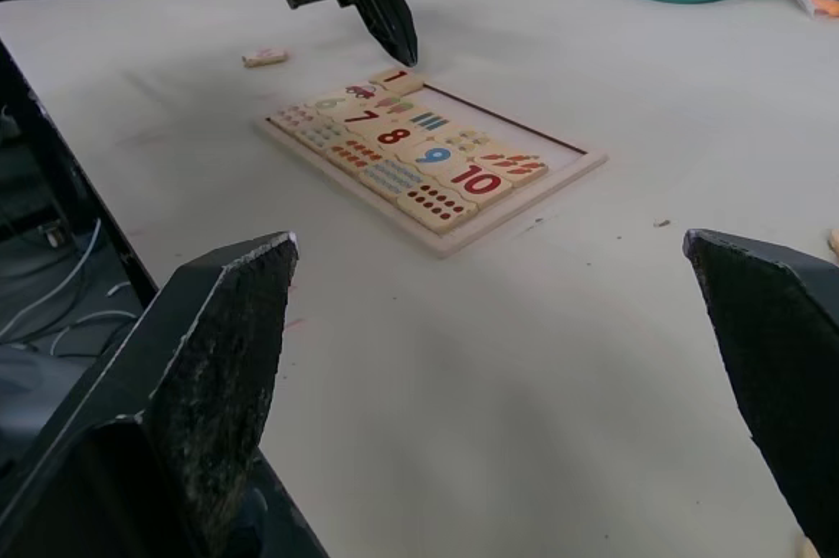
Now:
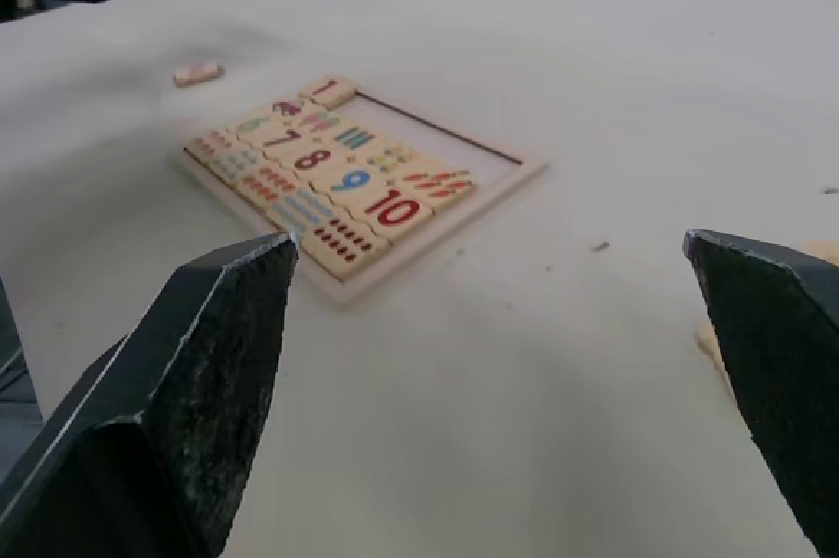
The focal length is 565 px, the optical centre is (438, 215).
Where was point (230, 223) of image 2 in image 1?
[324, 185]
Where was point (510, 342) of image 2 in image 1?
[594, 290]
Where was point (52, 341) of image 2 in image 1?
[176, 268]
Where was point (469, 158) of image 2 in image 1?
[538, 146]
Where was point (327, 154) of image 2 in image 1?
[407, 133]
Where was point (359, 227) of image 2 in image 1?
[448, 193]
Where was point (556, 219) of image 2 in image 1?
[621, 199]
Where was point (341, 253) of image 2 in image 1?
[436, 212]
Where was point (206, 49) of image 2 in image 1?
[268, 36]
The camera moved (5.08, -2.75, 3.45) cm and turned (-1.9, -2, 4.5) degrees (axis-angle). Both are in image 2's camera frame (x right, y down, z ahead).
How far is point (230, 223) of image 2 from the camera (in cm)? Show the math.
Same point in image 1: (324, 185)
Lens distortion: small
With the camera's turn undone = (324, 185) rotated by (1.9, 2, -4.5) degrees = (341, 175)
Disparity in x = 341 - 230 = 111 px
Pixels from centre = 341 - 438 = -97 px
Depth = (focal length · move right - pixels from centre · move ahead) / disparity = (565 · 5.08 - (-97) · 3.45) / 111 = (2870.2 - (-334.65)) / 111 = 3204.85 / 111 = 28.9 cm
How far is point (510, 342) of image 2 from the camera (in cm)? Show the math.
Same point in image 1: (594, 290)
Lens distortion: small
With the camera's turn undone = (594, 290) rotated by (1.9, 2, -4.5) degrees = (620, 258)
Disparity in x = 620 - 510 = 110 px
Pixels from centre = 620 - 438 = 182 px
Depth = (focal length · move right - pixels from centre · move ahead) / disparity = (565 · 5.08 - 182 · 3.45) / 110 = (2870.2 - 627.9) / 110 = 2242.3 / 110 = 20.4 cm
